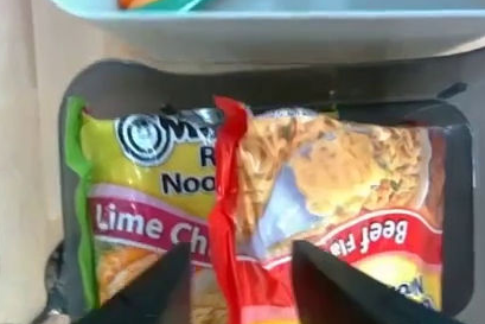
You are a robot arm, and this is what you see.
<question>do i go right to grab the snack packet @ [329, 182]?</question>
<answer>yes</answer>
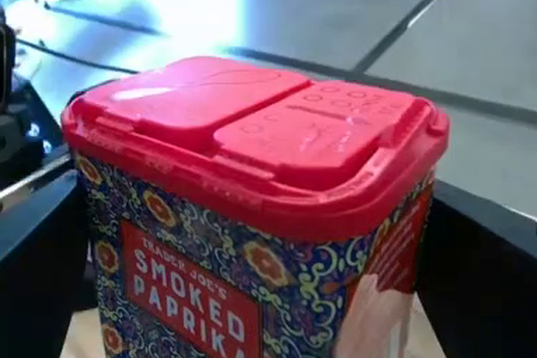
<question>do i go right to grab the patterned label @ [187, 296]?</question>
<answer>no</answer>
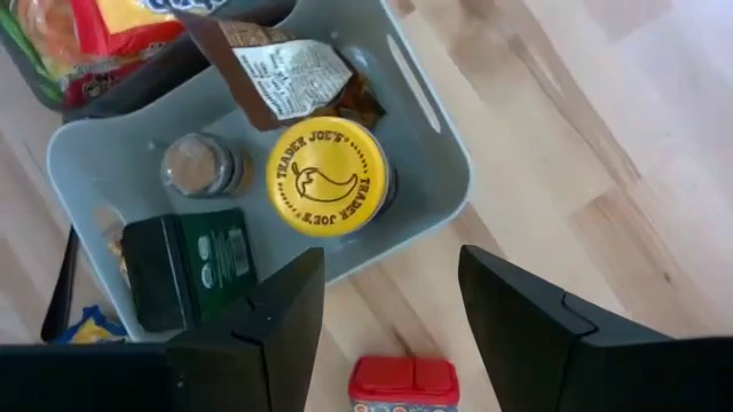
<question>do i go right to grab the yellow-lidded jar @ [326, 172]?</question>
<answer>no</answer>
